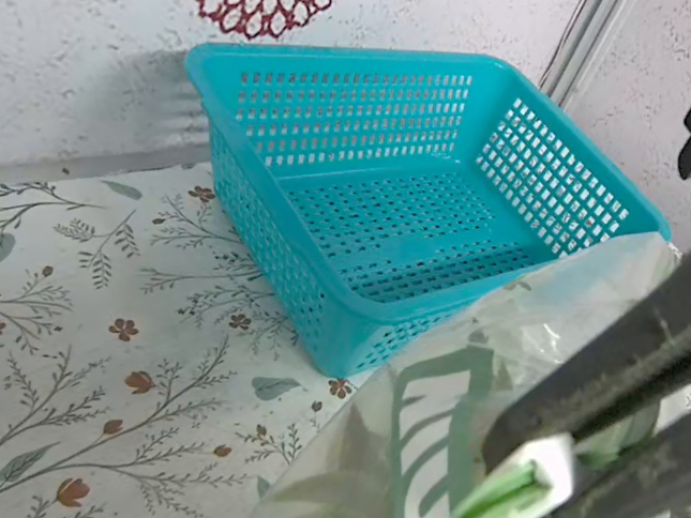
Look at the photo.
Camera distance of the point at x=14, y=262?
494 millimeters

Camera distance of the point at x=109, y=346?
467 millimeters

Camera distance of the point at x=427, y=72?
653 millimeters

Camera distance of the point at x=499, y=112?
721 millimeters

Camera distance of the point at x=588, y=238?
656 millimeters

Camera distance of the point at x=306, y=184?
636 millimeters

